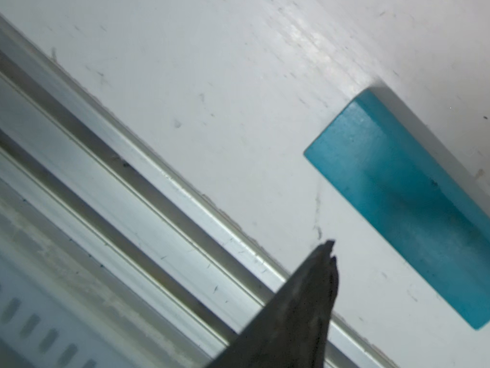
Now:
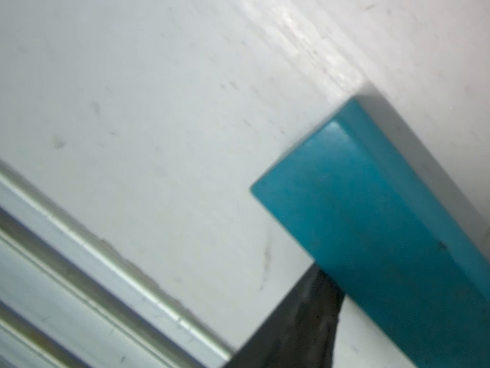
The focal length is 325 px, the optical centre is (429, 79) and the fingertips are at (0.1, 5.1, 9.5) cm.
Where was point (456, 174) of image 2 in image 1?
[447, 133]
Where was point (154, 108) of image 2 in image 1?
[240, 95]
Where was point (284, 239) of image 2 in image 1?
[329, 188]
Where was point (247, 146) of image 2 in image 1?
[302, 118]
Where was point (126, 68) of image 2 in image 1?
[222, 68]
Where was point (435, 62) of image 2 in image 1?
[429, 48]
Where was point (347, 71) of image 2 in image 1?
[368, 60]
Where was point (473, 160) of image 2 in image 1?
[461, 118]
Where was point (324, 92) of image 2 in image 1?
[354, 75]
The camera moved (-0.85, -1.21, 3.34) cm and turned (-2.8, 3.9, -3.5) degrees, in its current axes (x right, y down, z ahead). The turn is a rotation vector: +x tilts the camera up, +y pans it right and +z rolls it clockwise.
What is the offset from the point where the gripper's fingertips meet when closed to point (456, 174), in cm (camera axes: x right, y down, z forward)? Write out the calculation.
Same point in image 1: (447, 133)
Lens distortion: small
Corrected for the turn = (447, 133) rotated by (2.8, -3.9, 3.5) degrees = (422, 117)
Disparity in y = 117 - 174 = -57 px
Pixels from centre = 117 - 79 = 38 px
Depth = (focal length * move down - pixels from centre * move ahead) / disparity = (325 * (-1.21) - 38 * 3.34) / (-57) = (-393.25 - 126.92) / (-57) = -520.17 / (-57) = 9.1 cm
Right of the camera ≈ 0.8 cm
Down from the camera ≈ 2.5 cm
From the fingertips = (right, down, depth) - fingertips = (0.8, 2.5, 9.1) - (0.1, 5.1, 9.5) = (0.7, -2.6, -0.4) cm
Would the fingertips close on that exact spot? no
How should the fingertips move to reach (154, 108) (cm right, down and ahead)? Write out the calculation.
Same point in image 1: (240, 95)
Lens distortion: small
Corrected for the turn = (240, 95) rotated by (2.8, -3.9, 3.5) degrees = (209, 67)
Disparity in x = 209 - 154 = 55 px
Pixels from centre = 209 - 429 = -220 px
Depth = (focal length * move right - pixels from centre * move ahead) / disparity = (325 * (-0.85) - (-220) * 3.34) / 55 = (-276.25 - (-734.8)) / 55 = 458.55 / 55 = 8.3 cm
Right of the camera = (x - centre x) * depth / focal length = (154 - 429) * 8.3 / 325 = -7.0 cm
Down from the camera = (y - centre y) * depth / focal length = (108 - 79) * 8.3 / 325 = 0.7 cm
From the fingertips = (right, down, depth) - fingertips = (-7.0, 0.7, 8.3) - (0.1, 5.1, 9.5) = (-7.1, -4.4, -1.2) cm
Would the fingertips close on that exact spot? no
